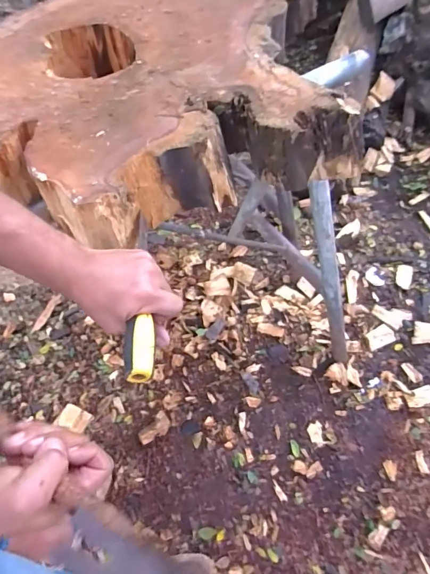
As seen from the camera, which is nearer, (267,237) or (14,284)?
(267,237)

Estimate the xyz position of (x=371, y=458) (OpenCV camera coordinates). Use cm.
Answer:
(47.6, 52.2, 112.1)

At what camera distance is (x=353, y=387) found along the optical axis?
47.92 inches

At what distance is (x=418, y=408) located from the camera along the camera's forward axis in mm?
1177

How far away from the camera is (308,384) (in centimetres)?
123.2

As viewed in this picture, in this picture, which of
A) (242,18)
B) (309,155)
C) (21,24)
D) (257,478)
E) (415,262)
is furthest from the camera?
(415,262)

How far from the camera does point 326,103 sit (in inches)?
20.37

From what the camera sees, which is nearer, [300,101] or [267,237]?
[300,101]

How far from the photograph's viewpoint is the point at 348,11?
1.671 m

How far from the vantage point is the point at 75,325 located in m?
1.422

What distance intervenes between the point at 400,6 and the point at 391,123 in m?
0.465

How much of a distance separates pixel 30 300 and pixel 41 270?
128.7 centimetres

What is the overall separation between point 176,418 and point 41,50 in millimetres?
1034

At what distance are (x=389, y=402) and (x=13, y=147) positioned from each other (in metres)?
1.231

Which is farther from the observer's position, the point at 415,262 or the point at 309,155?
the point at 415,262

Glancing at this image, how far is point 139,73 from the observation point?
58.2cm

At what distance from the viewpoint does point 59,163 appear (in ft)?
1.584

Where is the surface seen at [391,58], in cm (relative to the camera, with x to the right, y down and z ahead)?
(79.6, -103.2, 165.9)

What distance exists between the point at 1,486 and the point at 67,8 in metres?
0.862

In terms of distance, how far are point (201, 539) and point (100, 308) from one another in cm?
94.8

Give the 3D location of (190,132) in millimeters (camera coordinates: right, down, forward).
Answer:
(-33, -210, 499)

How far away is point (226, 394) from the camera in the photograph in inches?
48.77

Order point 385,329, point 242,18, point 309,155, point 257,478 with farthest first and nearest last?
point 385,329 → point 257,478 → point 242,18 → point 309,155
